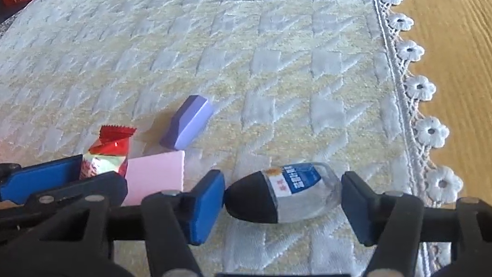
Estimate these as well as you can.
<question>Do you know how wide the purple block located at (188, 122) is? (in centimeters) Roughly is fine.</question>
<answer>About 2cm</answer>
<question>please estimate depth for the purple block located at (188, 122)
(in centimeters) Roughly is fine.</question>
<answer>About 20cm</answer>
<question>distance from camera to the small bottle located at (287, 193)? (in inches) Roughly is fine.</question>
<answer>About 5in</answer>
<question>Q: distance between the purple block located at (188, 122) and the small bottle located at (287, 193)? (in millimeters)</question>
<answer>About 93mm</answer>
